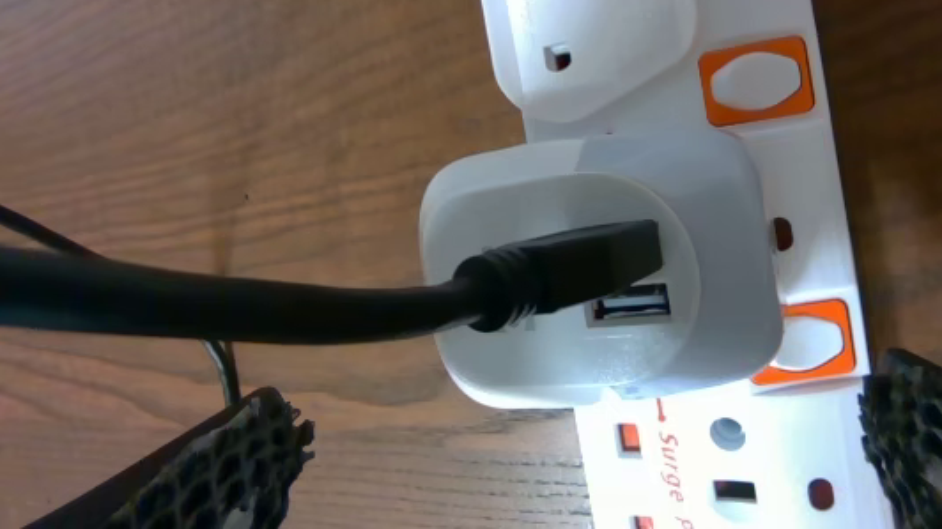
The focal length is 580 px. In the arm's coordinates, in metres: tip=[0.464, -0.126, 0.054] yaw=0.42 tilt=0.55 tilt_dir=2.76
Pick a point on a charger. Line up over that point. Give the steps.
Charger: at (680, 335)
Going straight down, the gripper lands at: (575, 401)
Error right in the image ≈ 0.019 m
Error up in the image ≈ 0.015 m
Image right, in the arm's axes = (cos(yaw), sin(yaw)) = (cos(0.42), sin(0.42)) = (0.913, 0.408)
Image up, in the arm's axes = (-sin(yaw), cos(yaw)) = (-0.408, 0.913)
Move = error right × image right + error up × image up = 0.019 × (0.913, 0.408) + 0.015 × (-0.408, 0.913) = (0.011, 0.021) m
Goal = tip + move = (0.464, -0.126) + (0.011, 0.021) = (0.475, -0.105) m
Length of the move = √(0.011² + 0.021²) = 0.024 m
Lined up before moving (within 0.02 m)? 0.024 ≥ 0.02, so no
